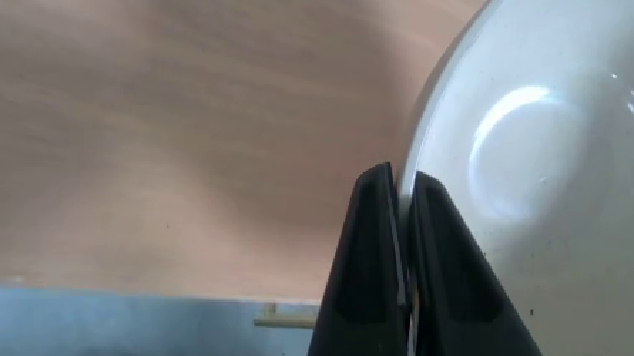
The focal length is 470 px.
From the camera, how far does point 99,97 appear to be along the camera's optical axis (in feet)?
0.51

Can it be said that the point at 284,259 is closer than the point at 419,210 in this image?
No

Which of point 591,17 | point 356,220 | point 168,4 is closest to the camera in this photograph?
point 356,220

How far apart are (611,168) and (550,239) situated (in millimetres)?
33

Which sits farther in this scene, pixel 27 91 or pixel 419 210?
pixel 27 91

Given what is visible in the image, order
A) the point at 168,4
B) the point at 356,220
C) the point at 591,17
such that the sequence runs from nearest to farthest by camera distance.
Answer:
the point at 356,220
the point at 591,17
the point at 168,4

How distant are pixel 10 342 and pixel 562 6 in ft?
2.89

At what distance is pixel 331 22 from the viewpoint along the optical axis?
0.704ft

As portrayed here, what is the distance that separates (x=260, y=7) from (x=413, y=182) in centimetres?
12.7

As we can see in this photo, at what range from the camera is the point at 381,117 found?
0.700 ft

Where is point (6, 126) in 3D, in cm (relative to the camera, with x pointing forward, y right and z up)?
(14.0, -8.6, 1.4)

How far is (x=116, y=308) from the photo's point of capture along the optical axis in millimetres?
827

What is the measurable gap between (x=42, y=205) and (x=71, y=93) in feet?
0.12

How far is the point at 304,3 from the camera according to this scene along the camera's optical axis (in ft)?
0.69

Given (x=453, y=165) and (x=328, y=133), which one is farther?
(x=328, y=133)

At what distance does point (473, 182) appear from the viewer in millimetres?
148

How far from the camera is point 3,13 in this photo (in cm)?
14.9

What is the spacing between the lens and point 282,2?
0.667 ft

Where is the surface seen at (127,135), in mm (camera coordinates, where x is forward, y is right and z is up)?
(155, -60, 13)

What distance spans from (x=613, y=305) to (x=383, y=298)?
0.381ft

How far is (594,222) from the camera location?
0.15m

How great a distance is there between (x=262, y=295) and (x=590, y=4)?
0.14 meters

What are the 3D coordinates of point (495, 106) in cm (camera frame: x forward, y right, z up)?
(14.4, 5.7, 2.3)
